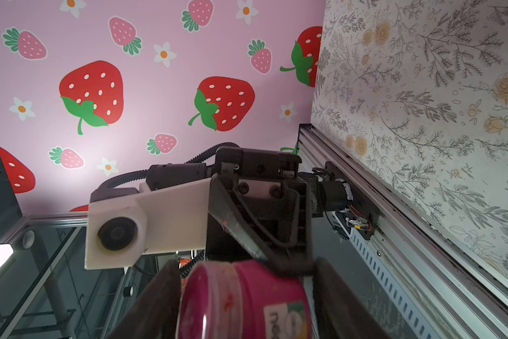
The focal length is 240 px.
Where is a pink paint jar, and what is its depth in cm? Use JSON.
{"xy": [243, 309], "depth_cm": 7.7}
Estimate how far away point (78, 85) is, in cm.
66.6
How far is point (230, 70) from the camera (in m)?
0.71
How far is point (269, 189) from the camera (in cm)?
15.2
